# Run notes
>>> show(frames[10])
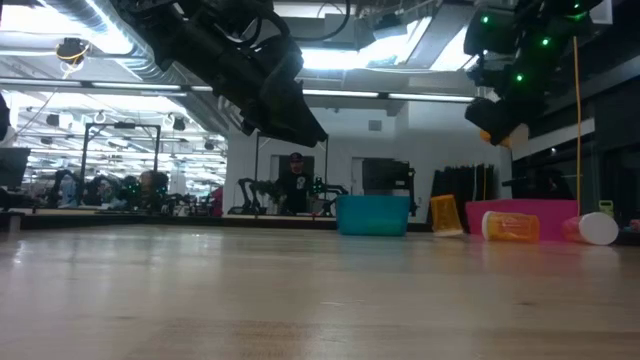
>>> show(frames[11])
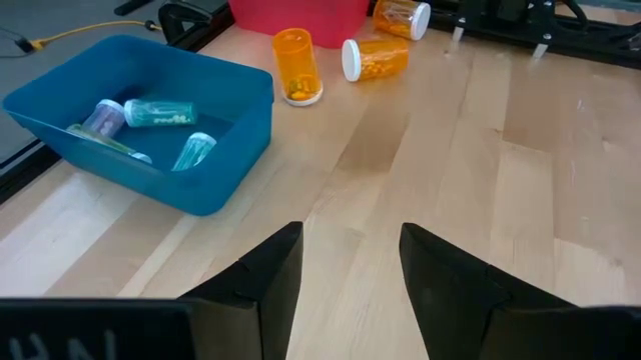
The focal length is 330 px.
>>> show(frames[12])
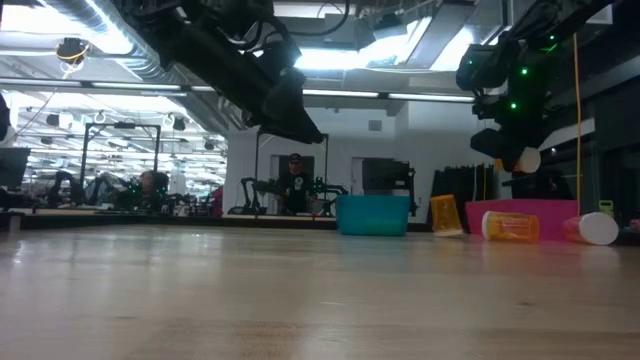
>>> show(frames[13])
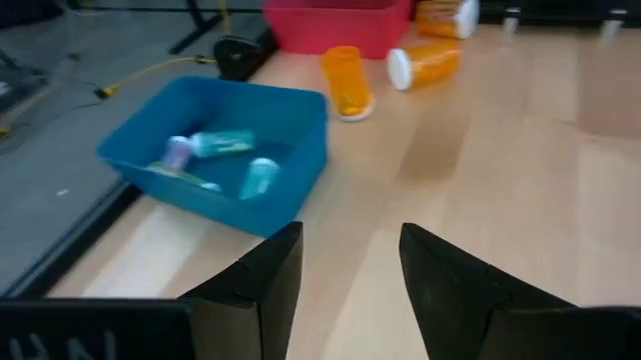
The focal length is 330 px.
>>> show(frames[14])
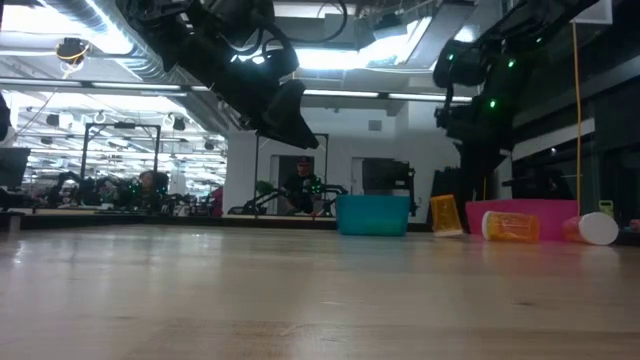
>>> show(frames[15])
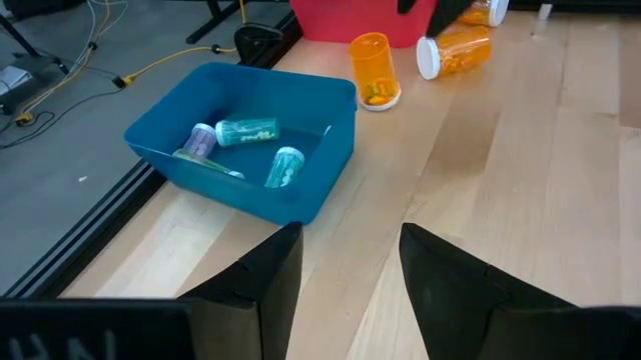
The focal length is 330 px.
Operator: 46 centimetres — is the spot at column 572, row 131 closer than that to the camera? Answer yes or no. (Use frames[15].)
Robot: Yes
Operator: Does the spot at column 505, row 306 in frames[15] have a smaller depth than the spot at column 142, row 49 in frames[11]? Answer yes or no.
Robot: Yes
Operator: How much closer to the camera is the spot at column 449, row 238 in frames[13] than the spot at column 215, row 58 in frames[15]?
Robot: 215 centimetres
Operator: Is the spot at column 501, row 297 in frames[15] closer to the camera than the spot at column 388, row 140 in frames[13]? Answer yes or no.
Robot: Yes
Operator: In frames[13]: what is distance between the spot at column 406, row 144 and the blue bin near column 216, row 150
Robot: About 20 centimetres
